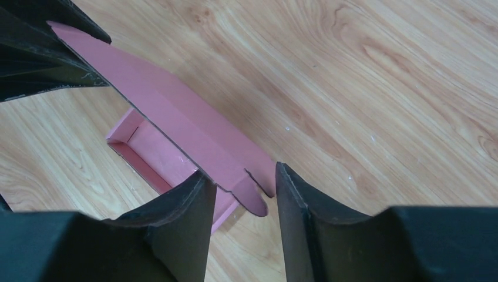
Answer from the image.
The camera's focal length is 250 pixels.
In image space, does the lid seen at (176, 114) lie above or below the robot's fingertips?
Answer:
The lid seen at (176, 114) appears above the robot's fingertips in the frame.
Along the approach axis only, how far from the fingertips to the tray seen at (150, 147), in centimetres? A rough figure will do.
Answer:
7 cm forward.
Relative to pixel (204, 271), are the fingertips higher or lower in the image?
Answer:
The fingertips are higher in the image.
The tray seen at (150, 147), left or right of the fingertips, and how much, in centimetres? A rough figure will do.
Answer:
That's 9 cm left.
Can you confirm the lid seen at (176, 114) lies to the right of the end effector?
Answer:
nope
